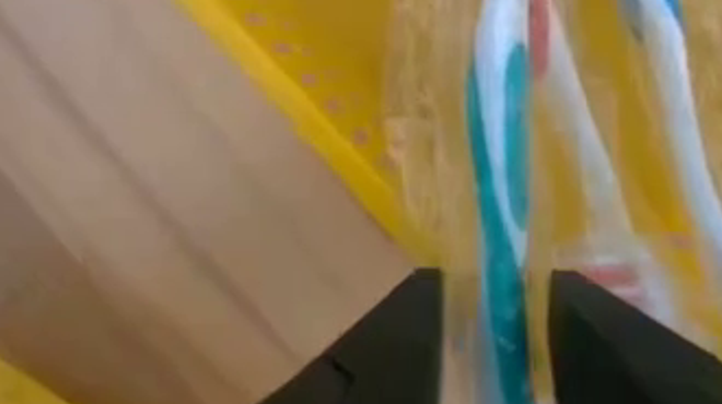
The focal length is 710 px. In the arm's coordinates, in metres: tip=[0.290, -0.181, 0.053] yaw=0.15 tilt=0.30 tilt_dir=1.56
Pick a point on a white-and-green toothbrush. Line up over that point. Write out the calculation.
White-and-green toothbrush: pixel (499, 105)
Going straight down, the gripper lands at: (510, 295)
Error right in the image ≈ -0.002 m
Error up in the image ≈ 0.029 m
Image right, in the arm's axes = (cos(yaw), sin(yaw)) = (cos(0.15), sin(0.15)) = (0.989, 0.149)
Image up, in the arm's axes = (-sin(yaw), cos(yaw)) = (-0.149, 0.989)
Move = error right × image right + error up × image up = -0.002 × (0.989, 0.149) + 0.029 × (-0.149, 0.989) = (-0.006, 0.028) m
Goal = tip + move = (0.290, -0.181) + (-0.006, 0.028) = (0.284, -0.153) m
Length of the move = √((-0.006)² + 0.028²) = 0.029 m
Lined up before the move (within 0.02 m)? 0.029 ≥ 0.02, so no
